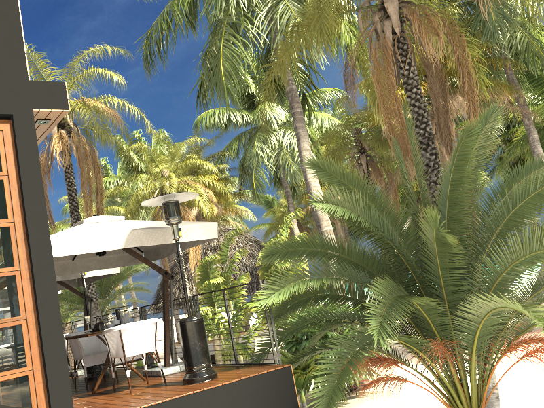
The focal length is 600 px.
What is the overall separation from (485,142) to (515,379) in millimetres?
7518

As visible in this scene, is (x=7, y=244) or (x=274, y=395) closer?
(x=7, y=244)

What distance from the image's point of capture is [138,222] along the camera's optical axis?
26.3 feet

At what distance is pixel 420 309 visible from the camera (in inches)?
282

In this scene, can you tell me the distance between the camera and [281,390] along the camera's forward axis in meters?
6.71

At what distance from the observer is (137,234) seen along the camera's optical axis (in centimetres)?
728

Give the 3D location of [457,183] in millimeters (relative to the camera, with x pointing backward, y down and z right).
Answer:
(-7262, -243, 2195)

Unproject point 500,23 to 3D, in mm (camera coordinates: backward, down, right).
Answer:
(-19721, -5816, 7328)

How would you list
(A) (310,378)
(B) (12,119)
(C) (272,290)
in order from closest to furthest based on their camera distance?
(B) (12,119)
(C) (272,290)
(A) (310,378)

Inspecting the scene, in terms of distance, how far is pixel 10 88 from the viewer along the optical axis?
18.6 ft

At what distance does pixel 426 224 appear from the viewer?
22.3 ft

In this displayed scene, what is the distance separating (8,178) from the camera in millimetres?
5534

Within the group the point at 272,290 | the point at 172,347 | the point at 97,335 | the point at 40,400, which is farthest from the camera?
the point at 172,347

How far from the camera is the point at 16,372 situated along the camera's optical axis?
5201 mm

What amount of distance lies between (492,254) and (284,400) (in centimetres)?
290

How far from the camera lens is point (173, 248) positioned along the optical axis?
9.03 meters

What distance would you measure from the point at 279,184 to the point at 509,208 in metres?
28.5

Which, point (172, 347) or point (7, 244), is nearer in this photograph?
point (7, 244)

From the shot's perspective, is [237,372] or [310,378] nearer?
[237,372]

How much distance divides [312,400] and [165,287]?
717 centimetres

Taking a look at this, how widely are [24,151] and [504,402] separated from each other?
29.0 feet

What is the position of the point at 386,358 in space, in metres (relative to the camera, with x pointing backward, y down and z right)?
(-8.14, 2.06, 1.52)

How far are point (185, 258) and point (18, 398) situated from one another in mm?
21405
